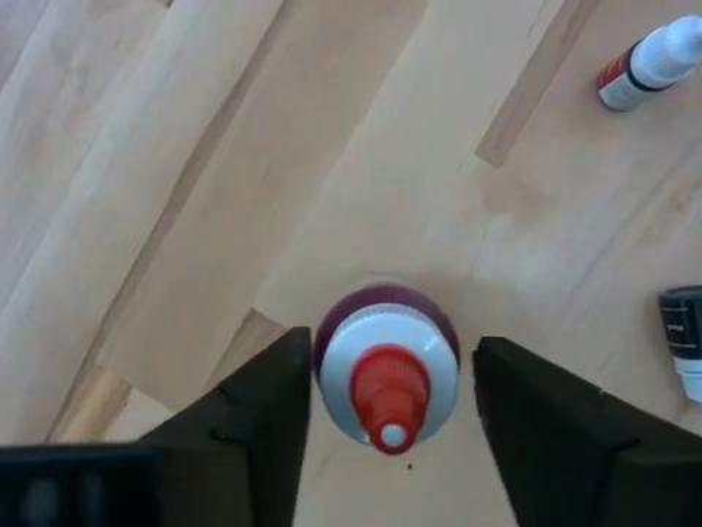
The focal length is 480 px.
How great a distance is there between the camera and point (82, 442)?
0.19 meters

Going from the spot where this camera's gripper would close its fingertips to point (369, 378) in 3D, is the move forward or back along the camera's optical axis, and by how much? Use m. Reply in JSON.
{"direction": "back", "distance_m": 0.027}

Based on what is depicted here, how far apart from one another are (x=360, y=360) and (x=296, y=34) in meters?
0.15

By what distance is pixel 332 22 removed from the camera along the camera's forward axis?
7.21 inches

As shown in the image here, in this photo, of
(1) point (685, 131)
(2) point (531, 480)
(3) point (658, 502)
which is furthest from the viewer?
(1) point (685, 131)

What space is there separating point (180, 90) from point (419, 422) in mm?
165

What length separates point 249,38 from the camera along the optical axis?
0.606 feet

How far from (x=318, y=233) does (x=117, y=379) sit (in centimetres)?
10.1

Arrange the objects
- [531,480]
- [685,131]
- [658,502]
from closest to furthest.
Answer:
[658,502] < [531,480] < [685,131]

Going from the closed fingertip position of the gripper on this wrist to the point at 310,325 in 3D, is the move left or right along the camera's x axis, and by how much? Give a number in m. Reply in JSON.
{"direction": "left", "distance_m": 0.027}

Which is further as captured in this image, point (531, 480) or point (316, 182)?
point (316, 182)

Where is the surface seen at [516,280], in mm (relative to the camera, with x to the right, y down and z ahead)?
(64, 6, 182)

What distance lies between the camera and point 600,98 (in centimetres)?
17.8

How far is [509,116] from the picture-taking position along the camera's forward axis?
7.10 inches

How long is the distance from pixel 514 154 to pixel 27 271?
0.654 feet

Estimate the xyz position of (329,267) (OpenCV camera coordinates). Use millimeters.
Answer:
(-8, 1, 185)

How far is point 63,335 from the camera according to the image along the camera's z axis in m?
0.19

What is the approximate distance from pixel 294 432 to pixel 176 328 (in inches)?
4.74

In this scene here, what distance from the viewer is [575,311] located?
0.593ft

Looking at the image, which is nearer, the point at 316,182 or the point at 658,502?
the point at 658,502

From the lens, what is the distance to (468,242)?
0.598ft

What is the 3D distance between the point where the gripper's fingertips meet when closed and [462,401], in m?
0.09

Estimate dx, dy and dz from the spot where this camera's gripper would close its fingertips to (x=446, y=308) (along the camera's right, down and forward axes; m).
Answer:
(0.026, -0.003, 0.074)

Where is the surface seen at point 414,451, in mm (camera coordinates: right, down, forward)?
(25, 74, 186)

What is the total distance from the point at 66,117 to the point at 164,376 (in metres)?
0.11

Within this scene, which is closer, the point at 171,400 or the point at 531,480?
the point at 531,480

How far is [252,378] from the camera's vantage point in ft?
0.26
